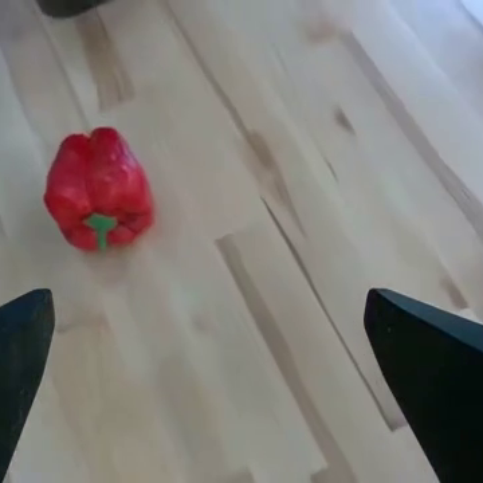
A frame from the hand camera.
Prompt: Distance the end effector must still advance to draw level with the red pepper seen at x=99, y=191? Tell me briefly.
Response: Roughly 0.154 m.

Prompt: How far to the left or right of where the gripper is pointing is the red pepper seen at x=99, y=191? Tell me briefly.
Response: It's 0.059 m left.

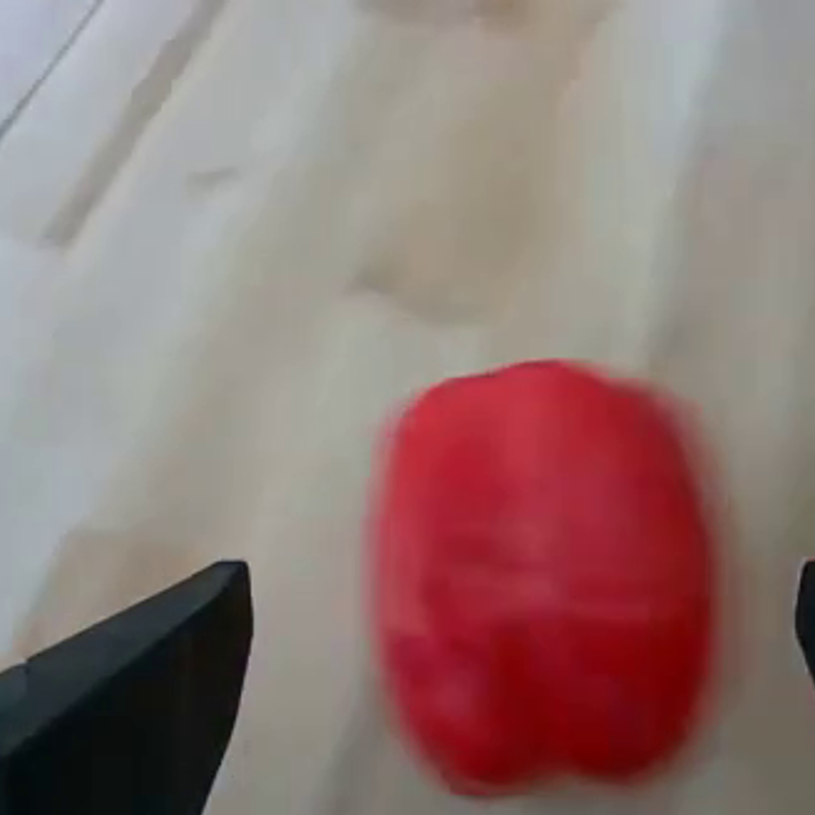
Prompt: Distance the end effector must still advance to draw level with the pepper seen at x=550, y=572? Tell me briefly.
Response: Roughly 0.048 m.

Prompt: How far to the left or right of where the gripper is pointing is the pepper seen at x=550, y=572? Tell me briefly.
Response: It's 0.009 m right.

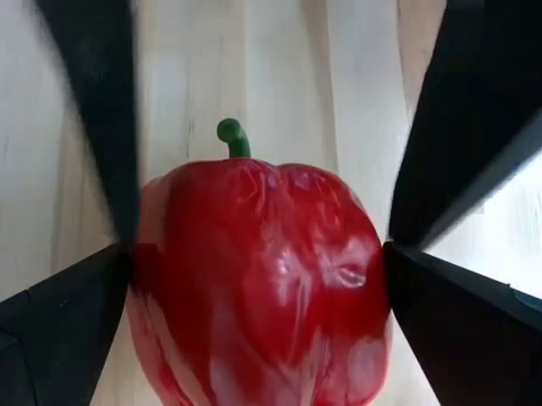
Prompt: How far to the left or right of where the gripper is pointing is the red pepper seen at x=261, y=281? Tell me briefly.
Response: It's 0.004 m left.

